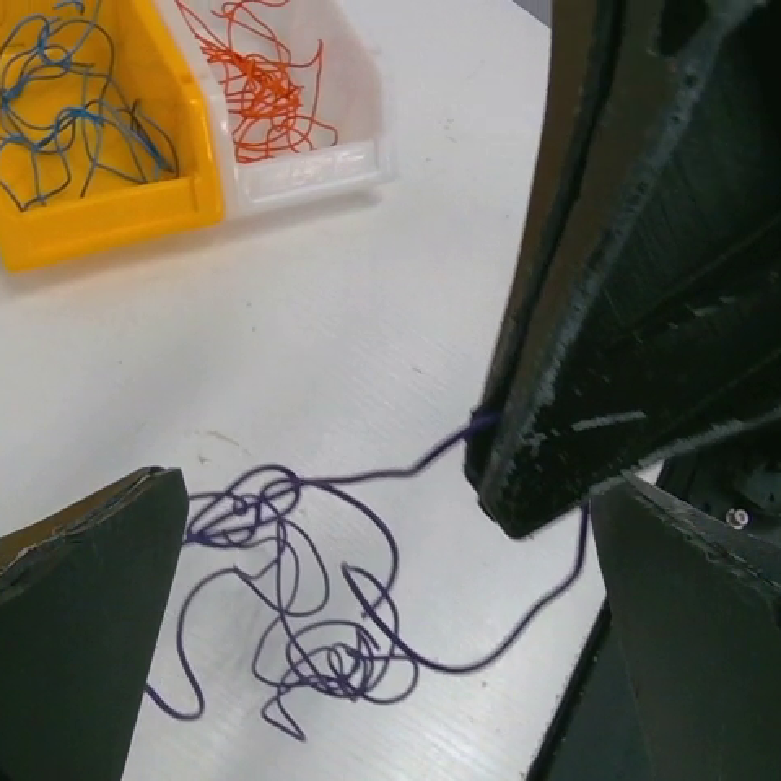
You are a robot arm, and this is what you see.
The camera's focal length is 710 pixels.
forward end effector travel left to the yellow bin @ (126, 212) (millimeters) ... 234
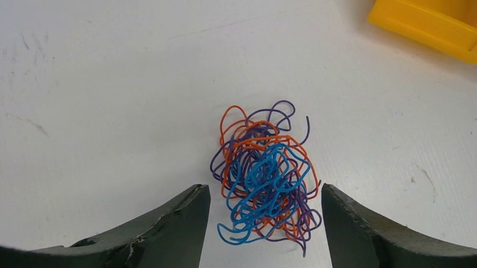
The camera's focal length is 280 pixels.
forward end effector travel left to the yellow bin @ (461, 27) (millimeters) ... 190
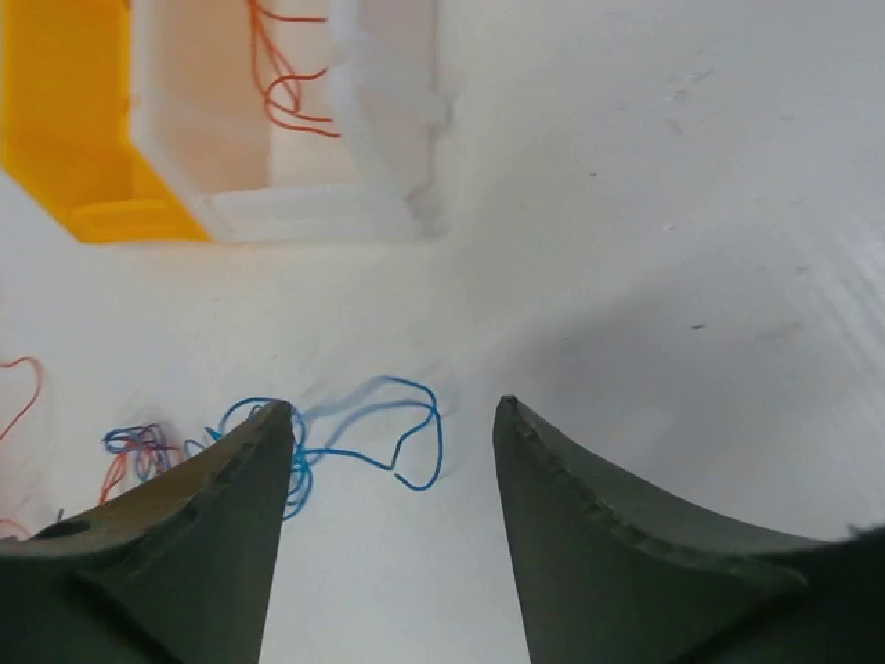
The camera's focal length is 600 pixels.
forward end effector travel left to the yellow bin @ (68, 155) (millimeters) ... 225
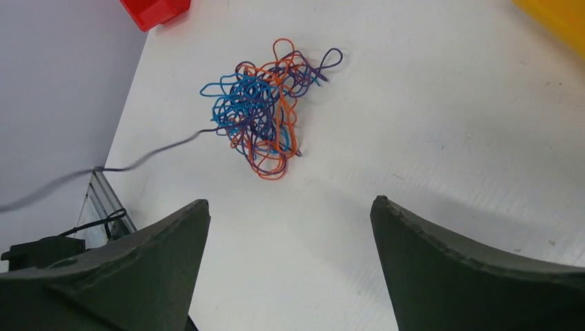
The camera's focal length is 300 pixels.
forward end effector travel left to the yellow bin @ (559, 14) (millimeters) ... 76
